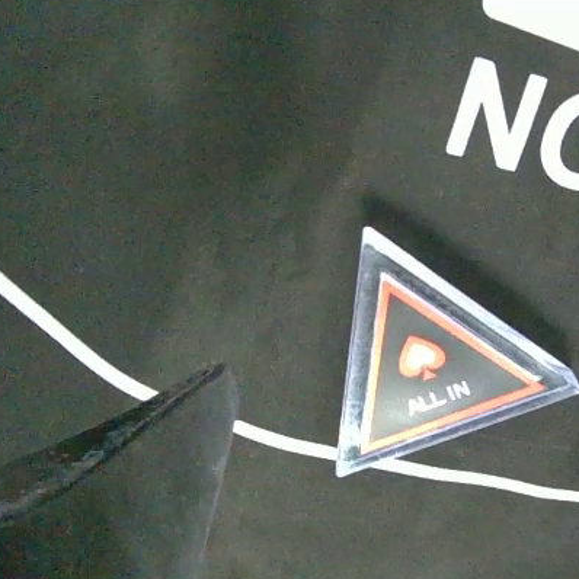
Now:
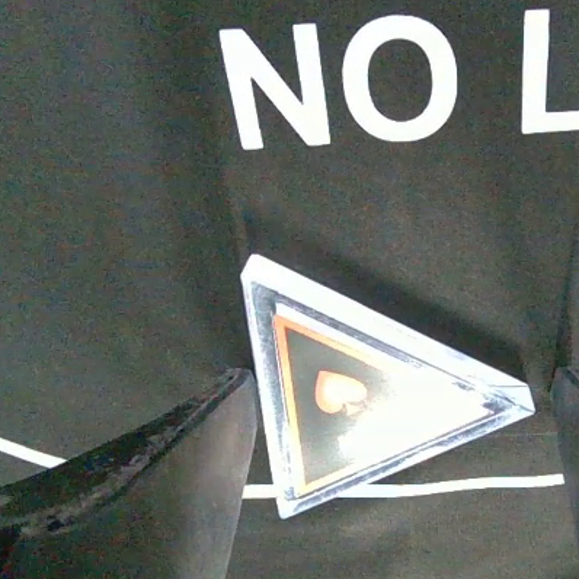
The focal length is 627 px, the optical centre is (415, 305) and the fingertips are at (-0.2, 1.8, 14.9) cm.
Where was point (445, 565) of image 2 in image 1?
[434, 553]
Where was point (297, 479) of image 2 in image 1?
[363, 436]
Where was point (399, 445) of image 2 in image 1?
[459, 414]
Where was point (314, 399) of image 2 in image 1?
[398, 361]
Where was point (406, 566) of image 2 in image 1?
[400, 548]
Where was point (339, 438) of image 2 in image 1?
[410, 401]
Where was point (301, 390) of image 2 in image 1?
[388, 351]
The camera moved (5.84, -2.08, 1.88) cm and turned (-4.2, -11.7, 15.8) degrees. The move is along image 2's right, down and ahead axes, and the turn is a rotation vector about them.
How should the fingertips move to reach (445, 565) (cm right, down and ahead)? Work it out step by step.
Match in image 1: (434, 553)
Lens distortion: small
With the camera's turn undone = (434, 553) rotated by (4.2, 11.7, -15.8) degrees = (623, 478)
Parallax in x = 623 - 445 = 178 px
Pixels from centre = 623 - 415 = 208 px
Depth = (focal length * move right - pixels from centre * move ahead) / parallax = (627 * 5.84 - 208 * 1.88) / 178 = (3661.68 - 391.04) / 178 = 3270.64 / 178 = 18.4 cm
Right of the camera = (x - centre x) * depth / focal length = (445 - 415) * 18.4 / 627 = 0.9 cm
Down from the camera = (y - centre y) * depth / focal length = (565 - 305) * 18.4 / 627 = 7.6 cm
From the fingertips = (right, down, depth) - fingertips = (0.9, 7.6, 18.4) - (-0.2, 1.8, 14.9) = (1.1, 5.8, 3.5) cm
Between the fingers? no
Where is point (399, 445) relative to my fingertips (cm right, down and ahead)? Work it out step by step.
Match in image 1: (459, 414)
Lens distortion: small
With the camera's turn undone = (459, 414) rotated by (4.2, 11.7, -15.8) degrees = (612, 337)
Parallax in x = 612 - 399 = 213 px
Pixels from centre = 612 - 415 = 197 px
Depth = (focal length * move right - pixels from centre * move ahead) / parallax = (627 * 5.84 - 197 * 1.88) / 213 = (3661.68 - 370.36) / 213 = 3291.32 / 213 = 15.5 cm
Right of the camera = (x - centre x) * depth / focal length = (399 - 415) * 15.5 / 627 = -0.4 cm
Down from the camera = (y - centre y) * depth / focal length = (445 - 305) * 15.5 / 627 = 3.5 cm
From the fingertips = (right, down, depth) - fingertips = (-0.4, 3.5, 15.5) - (-0.2, 1.8, 14.9) = (-0.2, 1.7, 0.6) cm
Between the fingers? maybe
